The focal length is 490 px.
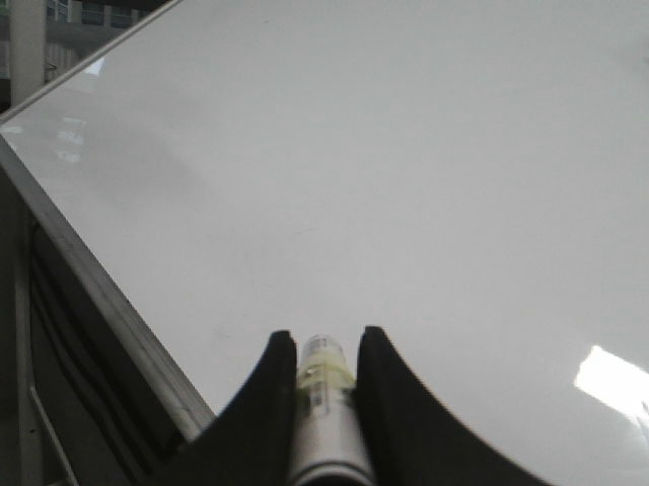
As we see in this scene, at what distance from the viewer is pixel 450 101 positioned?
0.393 meters

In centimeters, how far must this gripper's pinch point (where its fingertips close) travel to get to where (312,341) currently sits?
16.3

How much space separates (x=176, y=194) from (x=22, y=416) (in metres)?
0.683

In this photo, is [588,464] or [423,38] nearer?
[588,464]

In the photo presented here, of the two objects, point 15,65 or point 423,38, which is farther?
point 15,65

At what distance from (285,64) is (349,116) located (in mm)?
118

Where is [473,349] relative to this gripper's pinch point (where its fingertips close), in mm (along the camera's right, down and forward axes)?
(79, 33, 157)

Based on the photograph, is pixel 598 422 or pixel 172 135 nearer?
pixel 598 422

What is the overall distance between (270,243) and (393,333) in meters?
0.117

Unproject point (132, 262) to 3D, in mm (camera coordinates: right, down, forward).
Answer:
(-154, 24, 391)

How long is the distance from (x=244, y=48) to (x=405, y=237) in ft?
1.037

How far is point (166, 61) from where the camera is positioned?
0.561m

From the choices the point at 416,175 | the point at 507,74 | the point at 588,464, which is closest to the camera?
the point at 588,464

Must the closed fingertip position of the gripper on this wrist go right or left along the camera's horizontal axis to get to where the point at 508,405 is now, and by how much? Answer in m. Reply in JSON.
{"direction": "right", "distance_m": 0.090}

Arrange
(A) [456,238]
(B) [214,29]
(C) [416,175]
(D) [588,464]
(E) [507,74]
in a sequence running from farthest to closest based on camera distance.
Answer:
(B) [214,29], (E) [507,74], (C) [416,175], (A) [456,238], (D) [588,464]

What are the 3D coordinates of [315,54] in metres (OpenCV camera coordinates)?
(-0.012, -0.174, 0.487)

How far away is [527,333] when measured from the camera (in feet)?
0.889

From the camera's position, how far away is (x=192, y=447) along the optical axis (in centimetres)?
7.1

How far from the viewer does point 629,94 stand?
1.132 feet

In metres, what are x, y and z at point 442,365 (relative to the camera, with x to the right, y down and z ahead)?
(0.063, 0.073, 0.274)

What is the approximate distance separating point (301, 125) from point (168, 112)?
6.17 inches

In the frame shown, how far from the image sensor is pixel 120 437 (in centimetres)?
50.3

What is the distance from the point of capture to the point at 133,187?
1.468 ft

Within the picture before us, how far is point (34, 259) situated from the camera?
2.104ft

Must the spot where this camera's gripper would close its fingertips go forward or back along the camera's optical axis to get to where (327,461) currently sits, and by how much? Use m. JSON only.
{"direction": "back", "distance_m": 0.038}

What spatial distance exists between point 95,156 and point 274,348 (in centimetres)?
45.5

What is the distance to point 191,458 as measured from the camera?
0.221 feet
